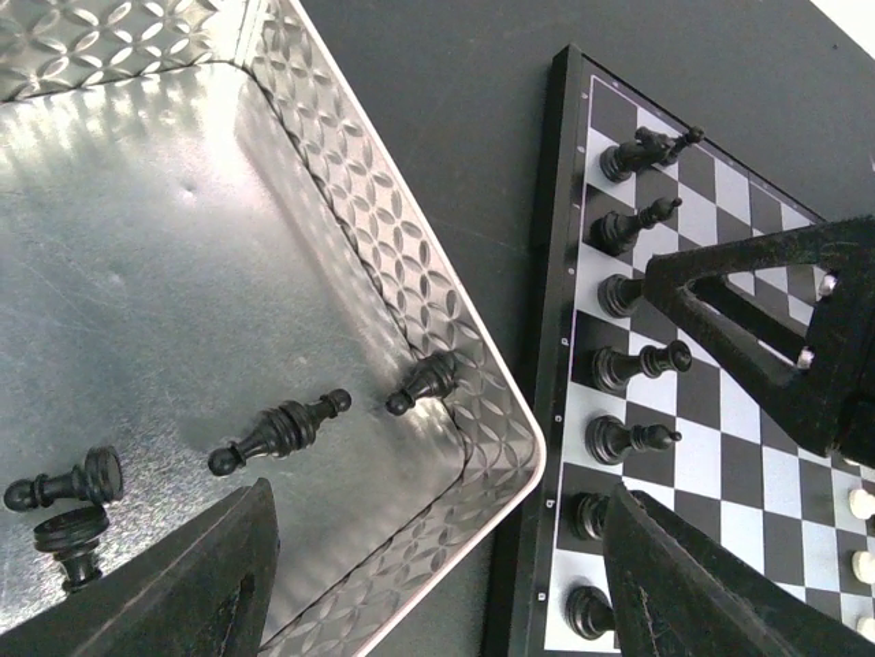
- How far is the pink-rimmed tin at column 527, row 452 from my fingertips? [centimetres] Roughly is fine.
- Approx. 7 centimeters.
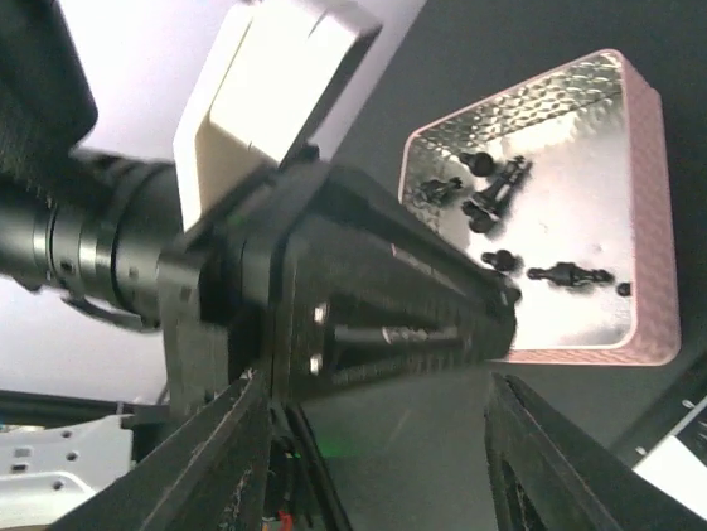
- How far is the pink-rimmed tin at column 652, row 230 from my fingertips? [centimetres] Roughly is fine.
- Approx. 21 centimeters.
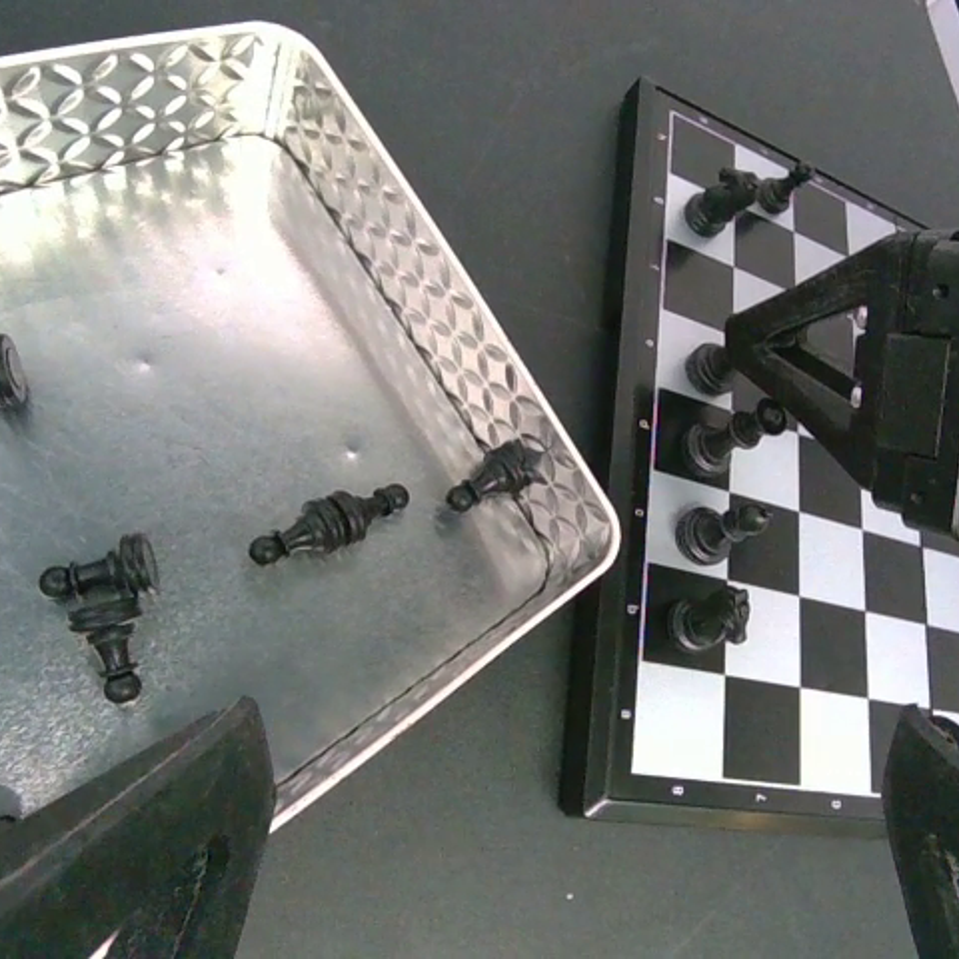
- How far is the tin at column 434, row 330 from my fingertips? [centimetres] Roughly is fine.
- Approx. 17 centimeters.
